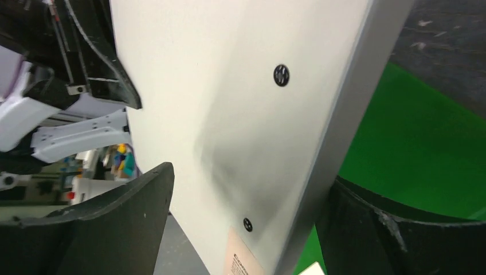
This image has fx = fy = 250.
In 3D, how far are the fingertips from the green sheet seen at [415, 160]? 20.5 cm
